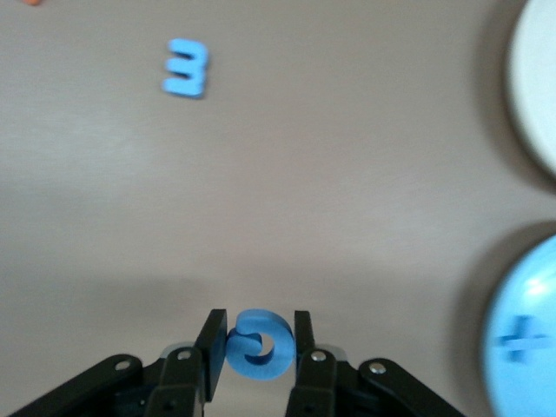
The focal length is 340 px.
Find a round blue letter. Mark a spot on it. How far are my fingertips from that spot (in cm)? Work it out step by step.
Where the fingertips would meet: pixel (259, 339), depth ≈ 16.4 cm
Round blue letter: pixel (258, 347), depth ≈ 14.9 cm
Forward = object depth - fingertip depth = 14.9 - 16.4 = -1.5 cm
Right of the fingertips ≈ 0.0 cm
Down from the fingertips ≈ -0.2 cm
Total distance = √(forward² + right² + down²) = √((-1.5)² + 0.0² + (-0.2)²) = 1.5 cm
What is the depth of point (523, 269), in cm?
25.1
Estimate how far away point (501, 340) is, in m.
0.247
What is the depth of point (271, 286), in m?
0.235
